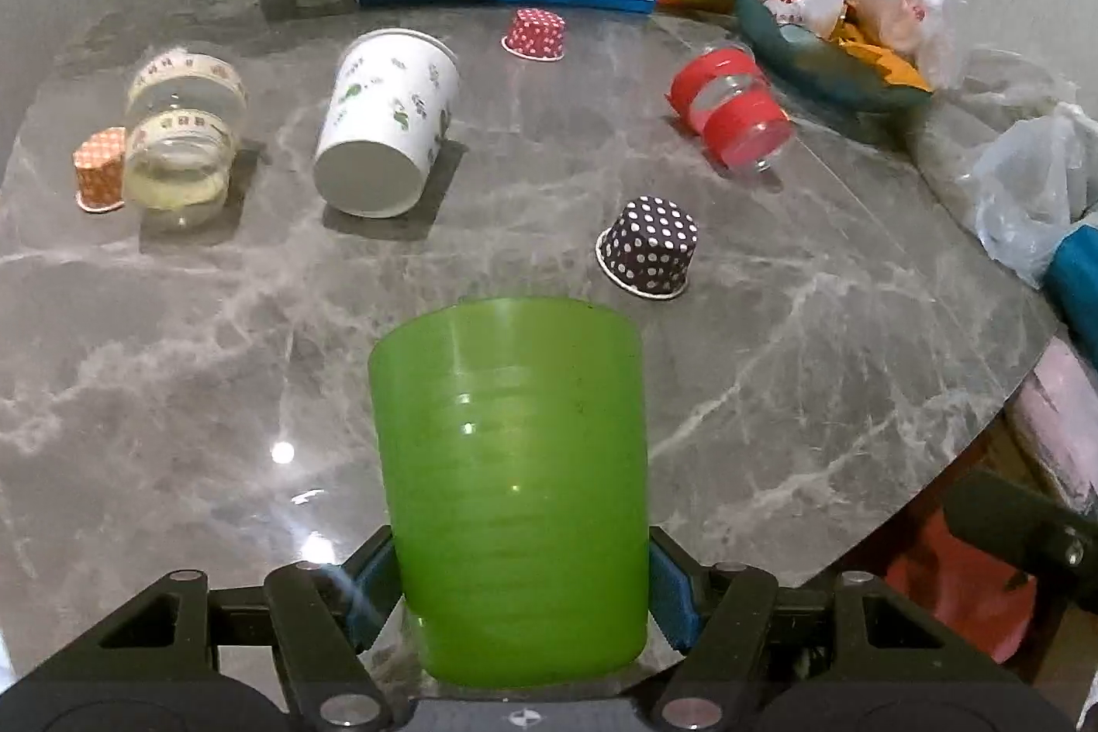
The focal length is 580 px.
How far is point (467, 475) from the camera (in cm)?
11.4
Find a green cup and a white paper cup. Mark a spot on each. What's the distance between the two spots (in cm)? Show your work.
Green cup: pixel (509, 407), depth ≈ 11.3 cm
White paper cup: pixel (388, 117), depth ≈ 21.8 cm
Difference in the image plane ≈ 13.4 cm
Depth difference = 21.8 - 11.3 = 10.5 cm
Total distance = √(difference in the image plane² + depth difference²) = √(13.4² + 10.5²) = 17.0 cm
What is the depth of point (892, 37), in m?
0.389
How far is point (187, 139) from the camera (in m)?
0.199
